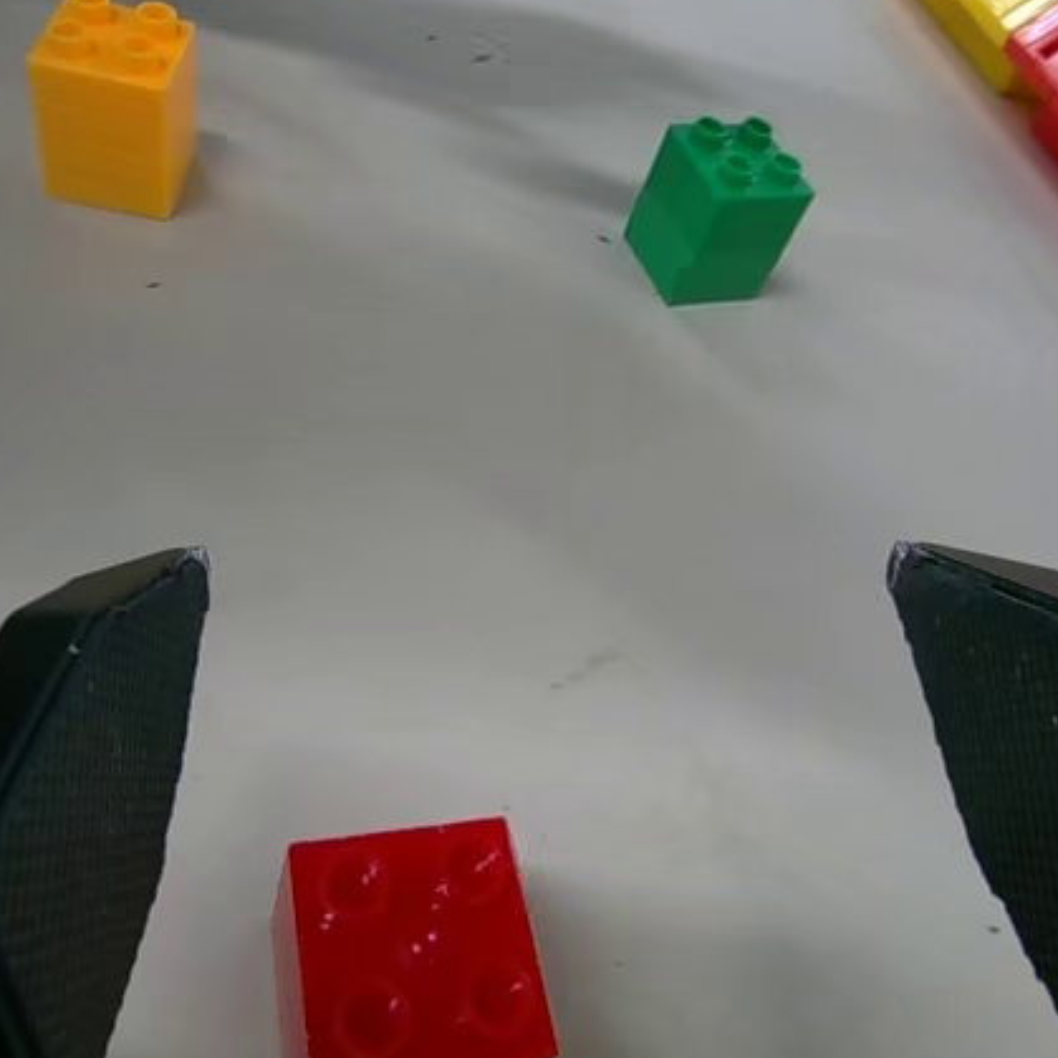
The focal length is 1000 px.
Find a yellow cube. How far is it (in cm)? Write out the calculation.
Pixel: (112, 71)
Opposite edges: (112, 3), (112, 208)
Size in the image = 208 - 3 = 205 px
Real size: about 4.7 cm
Distance from the camera = focal length * real size / size in the image = 1000 * 4.7 / 205 = 22.9 cm
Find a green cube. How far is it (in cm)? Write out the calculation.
Pixel: (725, 198)
Opposite edges: (669, 304), (762, 118)
Size in the image = sqrt((762 - 669)^2 + (304 - 118)^2) = 208 px
Real size: about 5.5 cm
Distance from the camera = focal length * real size / size in the image = 1000 * 5.5 / 208 = 26.4 cm
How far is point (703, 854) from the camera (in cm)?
17.8
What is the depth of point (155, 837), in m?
0.09
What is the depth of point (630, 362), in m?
0.26
